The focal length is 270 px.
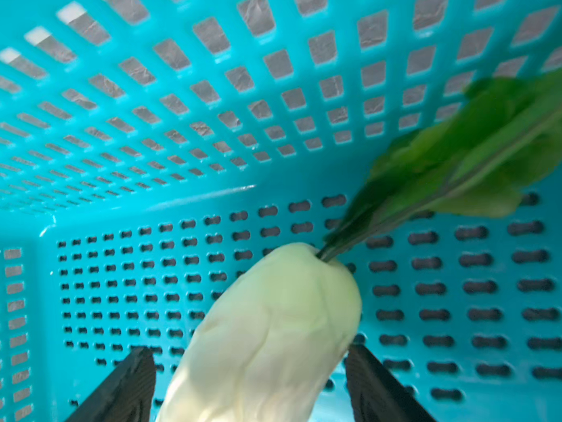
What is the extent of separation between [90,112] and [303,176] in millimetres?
84

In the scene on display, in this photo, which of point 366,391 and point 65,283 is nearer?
point 366,391

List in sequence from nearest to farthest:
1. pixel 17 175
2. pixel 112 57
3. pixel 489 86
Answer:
pixel 112 57, pixel 489 86, pixel 17 175

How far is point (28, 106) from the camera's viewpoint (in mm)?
69

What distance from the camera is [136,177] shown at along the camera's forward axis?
118mm

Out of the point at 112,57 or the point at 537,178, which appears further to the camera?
the point at 537,178

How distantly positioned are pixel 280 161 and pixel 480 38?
68mm

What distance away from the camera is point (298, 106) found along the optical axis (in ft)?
0.274

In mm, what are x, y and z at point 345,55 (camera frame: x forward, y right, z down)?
(66, 15, -34)

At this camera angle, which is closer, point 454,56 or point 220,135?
point 454,56

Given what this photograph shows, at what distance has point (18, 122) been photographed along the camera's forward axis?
7.4cm

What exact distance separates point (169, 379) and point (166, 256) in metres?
0.063

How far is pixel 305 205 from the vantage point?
126 mm

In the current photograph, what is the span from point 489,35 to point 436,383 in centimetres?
10.7

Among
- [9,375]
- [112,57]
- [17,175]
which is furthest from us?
[9,375]

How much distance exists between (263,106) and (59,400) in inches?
8.98

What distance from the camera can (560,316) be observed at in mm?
101

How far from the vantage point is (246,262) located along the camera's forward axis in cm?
13.2

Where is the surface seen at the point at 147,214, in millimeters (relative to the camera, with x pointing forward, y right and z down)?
(149, -77, 2)

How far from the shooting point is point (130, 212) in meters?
0.151

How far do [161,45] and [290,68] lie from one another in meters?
0.031

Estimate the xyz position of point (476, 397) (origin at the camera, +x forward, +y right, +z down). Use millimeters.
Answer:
(107, 69, 63)

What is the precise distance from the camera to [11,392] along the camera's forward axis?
15.4 centimetres
